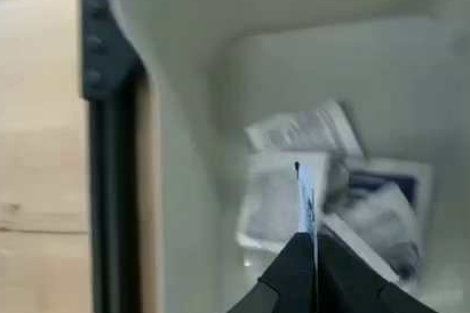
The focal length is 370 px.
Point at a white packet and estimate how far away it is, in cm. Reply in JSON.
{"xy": [315, 130], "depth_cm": 19.2}
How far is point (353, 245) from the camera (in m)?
0.177
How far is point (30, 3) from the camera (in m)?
0.251
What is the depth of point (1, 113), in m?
0.259
